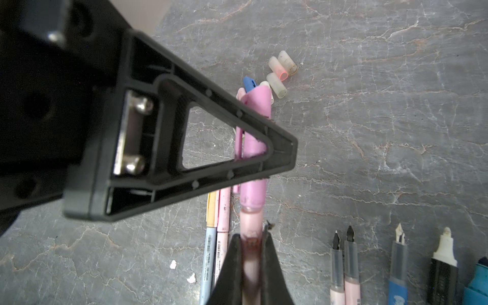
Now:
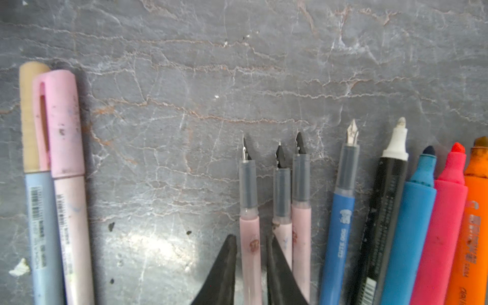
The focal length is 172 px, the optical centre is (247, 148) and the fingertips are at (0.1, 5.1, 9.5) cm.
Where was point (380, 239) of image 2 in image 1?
out of view
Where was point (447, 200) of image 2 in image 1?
out of view
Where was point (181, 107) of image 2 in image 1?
[279, 200]
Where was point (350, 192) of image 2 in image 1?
[403, 282]
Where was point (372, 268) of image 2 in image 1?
out of view
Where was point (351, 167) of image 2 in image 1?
[401, 261]
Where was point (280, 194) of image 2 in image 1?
[336, 268]
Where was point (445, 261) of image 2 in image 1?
out of view
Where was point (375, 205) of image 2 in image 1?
[429, 300]
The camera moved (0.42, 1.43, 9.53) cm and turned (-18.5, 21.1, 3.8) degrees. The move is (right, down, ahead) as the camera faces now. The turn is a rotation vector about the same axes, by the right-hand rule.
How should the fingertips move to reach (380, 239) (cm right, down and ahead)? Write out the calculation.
Same point in image 1: out of view, so can't triangulate
Estimated depth ≈ 10.1 cm
Right of the camera ≈ 7.7 cm
Down from the camera ≈ 5.0 cm
Offset = (right, down, depth) − fingertips = (7.7, 5.0, 10.1) − (0.1, 5.1, 9.5) = (7.6, -0.1, 0.6) cm
Between the fingers? no
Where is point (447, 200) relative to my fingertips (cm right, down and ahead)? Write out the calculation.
Same point in image 1: out of view, so can't triangulate
Estimated depth ≈ 10.4 cm
Right of the camera = (x − centre x) × depth ÷ focal length = (447 − 247) × 10.4 ÷ 172 = 12.1 cm
Down from the camera = (y − centre y) × depth ÷ focal length = (200 − 148) × 10.4 ÷ 172 = 3.1 cm
Offset = (right, down, depth) − fingertips = (12.1, 3.1, 10.4) − (0.1, 5.1, 9.5) = (12.0, -2.0, 0.9) cm
Between the fingers? no
